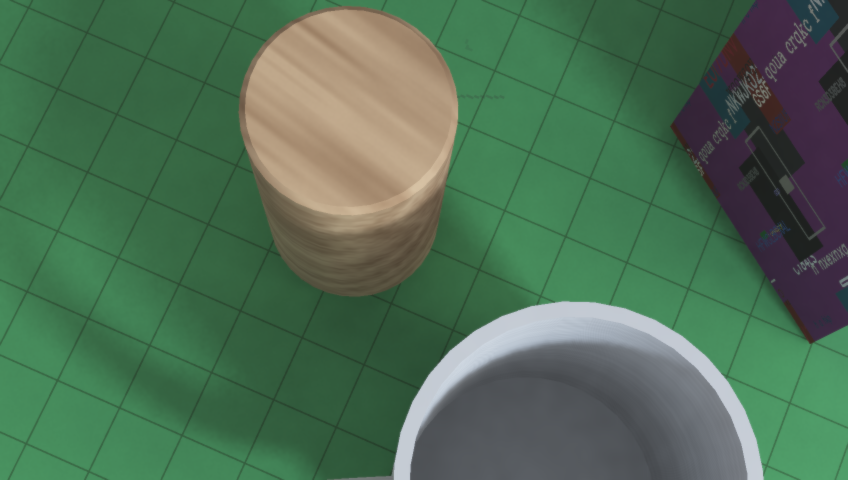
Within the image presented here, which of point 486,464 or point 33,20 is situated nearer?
point 486,464

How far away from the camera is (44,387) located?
1.178 ft

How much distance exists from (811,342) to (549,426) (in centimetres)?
7.2

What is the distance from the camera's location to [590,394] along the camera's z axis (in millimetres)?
358

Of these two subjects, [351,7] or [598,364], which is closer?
[351,7]

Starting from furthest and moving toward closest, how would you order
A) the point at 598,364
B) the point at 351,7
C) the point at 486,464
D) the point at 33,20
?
the point at 33,20 → the point at 486,464 → the point at 598,364 → the point at 351,7

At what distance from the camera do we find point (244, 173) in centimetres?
37.3

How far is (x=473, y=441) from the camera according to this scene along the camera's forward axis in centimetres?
35.6

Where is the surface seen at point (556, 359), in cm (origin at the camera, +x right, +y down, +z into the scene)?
(3.1, 2.8, 32.8)

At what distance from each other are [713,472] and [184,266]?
5.84 inches

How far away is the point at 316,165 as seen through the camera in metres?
0.281

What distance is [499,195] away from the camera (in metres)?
0.375

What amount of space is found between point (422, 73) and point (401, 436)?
0.240 feet

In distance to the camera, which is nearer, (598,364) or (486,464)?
(598,364)

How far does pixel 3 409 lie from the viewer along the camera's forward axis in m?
0.358

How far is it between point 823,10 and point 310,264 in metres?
0.132

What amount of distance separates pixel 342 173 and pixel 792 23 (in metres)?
0.095

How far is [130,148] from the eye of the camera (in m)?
0.374

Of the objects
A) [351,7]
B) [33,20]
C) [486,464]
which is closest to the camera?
[351,7]

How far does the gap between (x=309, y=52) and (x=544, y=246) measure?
109mm

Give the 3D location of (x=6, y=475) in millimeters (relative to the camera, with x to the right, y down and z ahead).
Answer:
(-104, 59, 354)

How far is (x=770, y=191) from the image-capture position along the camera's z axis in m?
0.340

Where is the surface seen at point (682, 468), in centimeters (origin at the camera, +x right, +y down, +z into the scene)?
(5.8, 5.1, 32.0)
